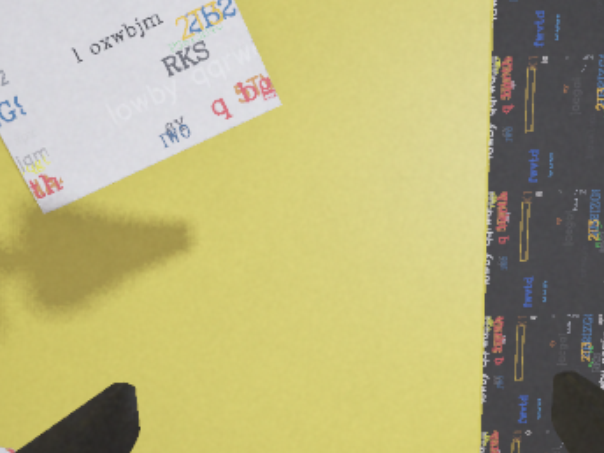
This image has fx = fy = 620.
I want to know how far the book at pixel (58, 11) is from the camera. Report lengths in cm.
31.4 centimetres
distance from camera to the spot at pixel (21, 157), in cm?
32.7 centimetres
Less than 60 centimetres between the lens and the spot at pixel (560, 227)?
no
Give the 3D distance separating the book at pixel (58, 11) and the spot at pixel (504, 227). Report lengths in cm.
76.8 centimetres
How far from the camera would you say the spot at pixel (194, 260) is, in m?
0.342 metres
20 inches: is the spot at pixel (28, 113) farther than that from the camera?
no
